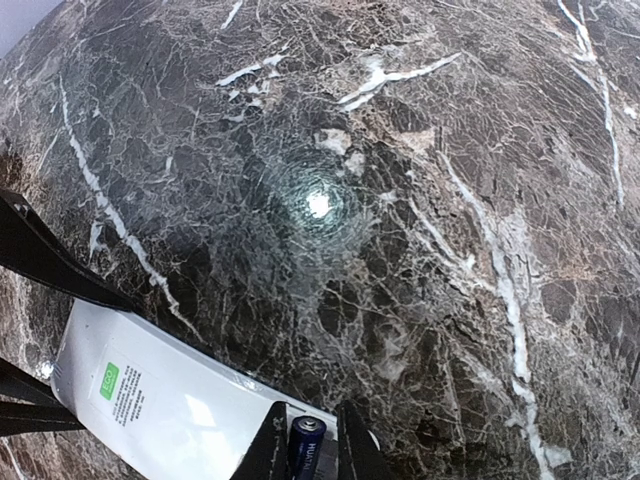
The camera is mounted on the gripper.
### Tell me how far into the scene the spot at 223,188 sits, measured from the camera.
Around 14.6 centimeters.

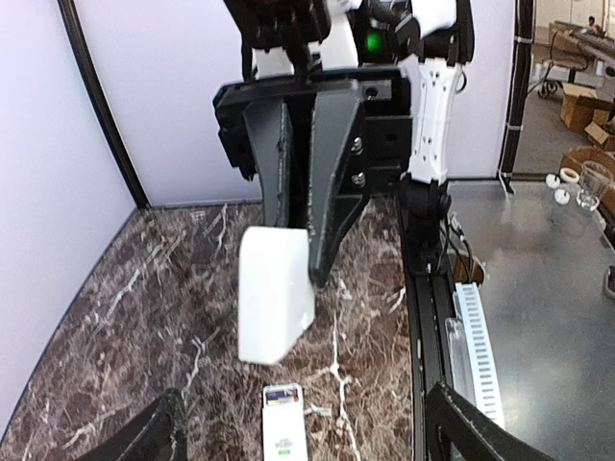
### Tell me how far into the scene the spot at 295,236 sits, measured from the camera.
Around 9.8 centimeters.

